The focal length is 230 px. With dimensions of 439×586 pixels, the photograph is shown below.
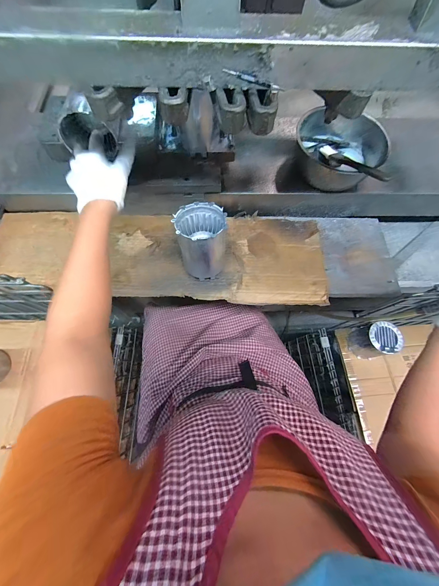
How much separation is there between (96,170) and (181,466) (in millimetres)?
434

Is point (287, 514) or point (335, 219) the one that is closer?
point (287, 514)

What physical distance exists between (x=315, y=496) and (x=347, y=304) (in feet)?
2.58

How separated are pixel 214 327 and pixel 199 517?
1.567ft

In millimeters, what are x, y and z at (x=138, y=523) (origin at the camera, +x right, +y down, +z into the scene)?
(-60, 171, 171)

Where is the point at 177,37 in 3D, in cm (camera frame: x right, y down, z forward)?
(-4.0, -24.6, 22.2)

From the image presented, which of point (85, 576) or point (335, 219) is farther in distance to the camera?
point (335, 219)

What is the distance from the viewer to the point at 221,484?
21.0 cm

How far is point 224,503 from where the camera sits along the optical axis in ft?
0.64

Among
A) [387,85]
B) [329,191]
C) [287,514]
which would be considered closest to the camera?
[287,514]

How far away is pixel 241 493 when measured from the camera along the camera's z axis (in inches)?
8.08

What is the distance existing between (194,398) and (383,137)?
660 mm

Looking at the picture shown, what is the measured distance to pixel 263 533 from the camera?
0.608 ft

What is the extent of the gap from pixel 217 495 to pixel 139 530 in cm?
6.6

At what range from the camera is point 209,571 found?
152 mm

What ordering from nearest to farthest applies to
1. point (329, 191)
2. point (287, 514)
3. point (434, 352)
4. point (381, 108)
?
1. point (287, 514)
2. point (434, 352)
3. point (329, 191)
4. point (381, 108)

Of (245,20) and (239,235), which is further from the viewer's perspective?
(239,235)

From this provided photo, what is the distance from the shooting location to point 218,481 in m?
0.21

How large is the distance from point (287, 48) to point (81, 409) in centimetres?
40.3

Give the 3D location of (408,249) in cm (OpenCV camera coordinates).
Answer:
(51.0, -11.6, 62.3)

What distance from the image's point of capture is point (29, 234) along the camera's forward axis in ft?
1.71

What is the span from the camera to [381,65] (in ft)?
0.80

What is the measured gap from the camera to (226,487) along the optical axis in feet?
0.68
